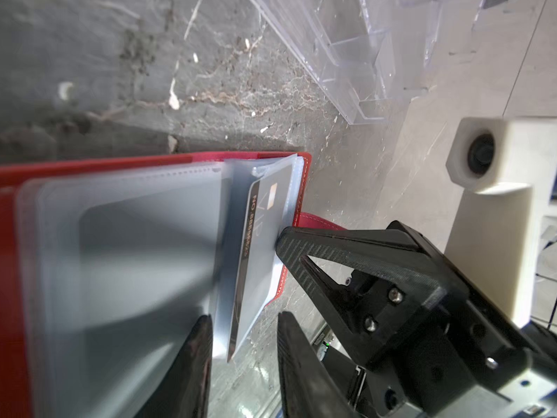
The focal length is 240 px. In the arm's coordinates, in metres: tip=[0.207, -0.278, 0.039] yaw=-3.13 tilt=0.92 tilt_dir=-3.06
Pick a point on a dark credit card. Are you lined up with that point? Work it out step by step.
Dark credit card: at (256, 248)
Going straight down, the gripper lands at: (209, 308)
Offset right in the picture ≈ 0.029 m
Offset up in the picture ≈ 0.015 m
Picture right, in the arm's axes = (cos(yaw), sin(yaw)) = (cos(-3.13), sin(-3.13)) = (-1.000, -0.012)
Picture up, in the arm's axes = (-sin(yaw), cos(yaw)) = (0.012, -1.000)
Move = offset right × picture right + offset up × picture up = 0.029 × (-1.000, -0.012) + 0.015 × (0.012, -1.000) = (-0.029, -0.015) m
New position = tip + move = (0.207, -0.278) + (-0.029, -0.015) = (0.178, -0.293) m
Distance to move = √((-0.029)² + (-0.015)²) = 0.033 m
Lined up (within 0.02 m)? 0.033 ≥ 0.02, so no
